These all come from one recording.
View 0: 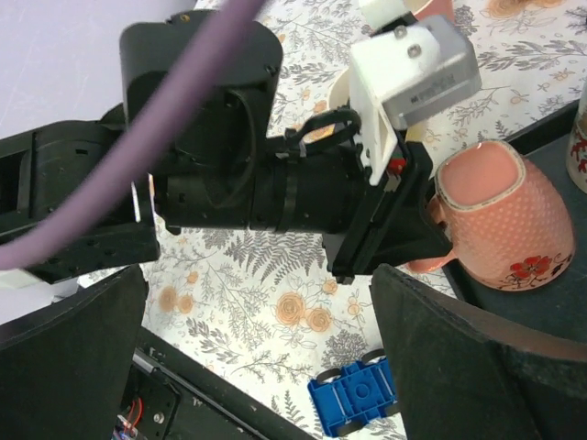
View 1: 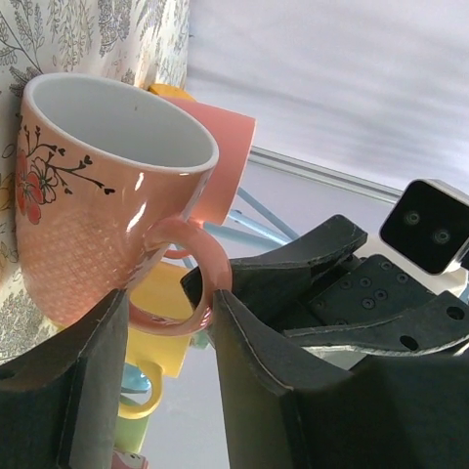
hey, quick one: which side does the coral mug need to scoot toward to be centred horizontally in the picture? right
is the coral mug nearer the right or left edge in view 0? right
